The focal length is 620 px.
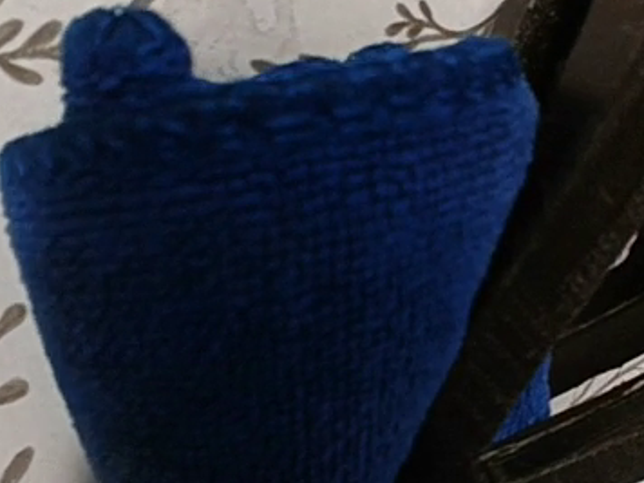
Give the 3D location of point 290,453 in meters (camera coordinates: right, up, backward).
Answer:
(-0.003, -0.020, -0.055)

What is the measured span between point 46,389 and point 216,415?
0.130 feet

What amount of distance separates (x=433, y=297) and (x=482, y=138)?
0.01 metres

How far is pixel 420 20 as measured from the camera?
113 millimetres

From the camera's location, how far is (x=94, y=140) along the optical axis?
43 mm

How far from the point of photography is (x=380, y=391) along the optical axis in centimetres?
5.6

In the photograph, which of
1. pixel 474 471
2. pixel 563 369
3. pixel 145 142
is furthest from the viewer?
pixel 563 369

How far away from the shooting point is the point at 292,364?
52 mm

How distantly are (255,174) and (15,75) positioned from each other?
5.1 cm

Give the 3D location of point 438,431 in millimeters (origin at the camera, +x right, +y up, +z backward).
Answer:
(12, -20, -63)

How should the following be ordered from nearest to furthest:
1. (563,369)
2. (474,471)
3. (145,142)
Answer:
(145,142) → (474,471) → (563,369)

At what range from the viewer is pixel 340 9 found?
103 millimetres

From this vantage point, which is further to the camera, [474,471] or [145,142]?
[474,471]

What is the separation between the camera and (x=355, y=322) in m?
0.05

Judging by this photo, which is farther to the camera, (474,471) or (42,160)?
(474,471)

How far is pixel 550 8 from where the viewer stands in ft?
0.27

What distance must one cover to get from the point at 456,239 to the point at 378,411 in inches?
0.71

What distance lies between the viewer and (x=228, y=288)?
0.158 feet

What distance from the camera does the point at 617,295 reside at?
9.5 cm

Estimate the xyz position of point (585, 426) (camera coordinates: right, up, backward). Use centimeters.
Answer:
(3.2, -2.2, -6.7)

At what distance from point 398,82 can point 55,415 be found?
66 mm

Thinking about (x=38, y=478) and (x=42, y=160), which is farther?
(x=38, y=478)
